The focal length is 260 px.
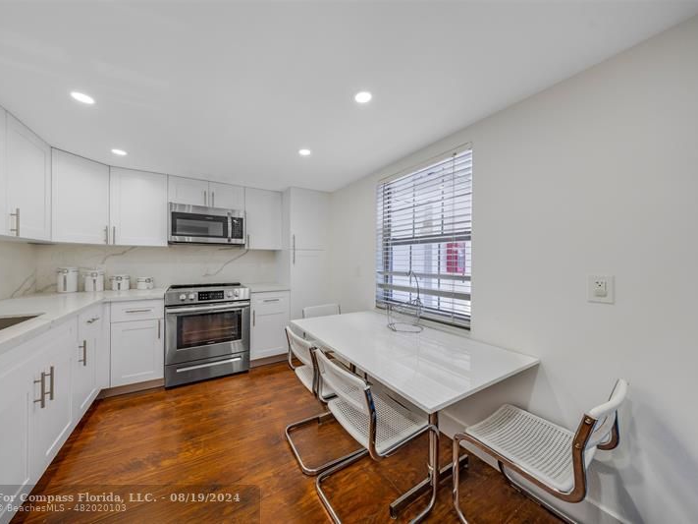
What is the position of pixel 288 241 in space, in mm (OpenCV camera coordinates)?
(-803, -267, 3292)

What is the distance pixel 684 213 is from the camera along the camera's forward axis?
1.12 meters

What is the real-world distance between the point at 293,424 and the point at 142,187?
2793 millimetres

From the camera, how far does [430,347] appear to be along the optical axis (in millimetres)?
1709

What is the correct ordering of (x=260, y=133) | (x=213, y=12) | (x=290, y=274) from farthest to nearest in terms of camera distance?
(x=290, y=274) > (x=260, y=133) > (x=213, y=12)

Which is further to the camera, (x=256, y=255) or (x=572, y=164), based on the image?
(x=256, y=255)

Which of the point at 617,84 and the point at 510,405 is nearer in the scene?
the point at 617,84

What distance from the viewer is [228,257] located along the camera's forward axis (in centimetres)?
341

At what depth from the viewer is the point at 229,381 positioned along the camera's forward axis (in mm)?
2682

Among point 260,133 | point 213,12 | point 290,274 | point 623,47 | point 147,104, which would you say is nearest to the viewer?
point 213,12

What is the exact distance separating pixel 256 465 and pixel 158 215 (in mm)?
2602

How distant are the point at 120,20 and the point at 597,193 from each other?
2.23 m

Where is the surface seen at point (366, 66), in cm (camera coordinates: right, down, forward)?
(8, -96, 128)

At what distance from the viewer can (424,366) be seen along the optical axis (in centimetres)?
142

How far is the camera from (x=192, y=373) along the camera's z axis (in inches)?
101

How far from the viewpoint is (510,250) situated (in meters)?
1.68

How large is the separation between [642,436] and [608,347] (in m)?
0.37

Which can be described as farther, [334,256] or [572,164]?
[334,256]

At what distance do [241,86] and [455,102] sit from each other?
1240 millimetres

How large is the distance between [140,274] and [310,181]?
7.45ft

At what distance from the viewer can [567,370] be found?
4.67ft

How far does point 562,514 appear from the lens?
1.39 m

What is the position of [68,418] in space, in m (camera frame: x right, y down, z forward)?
(-1.89, 1.04, 1.62)
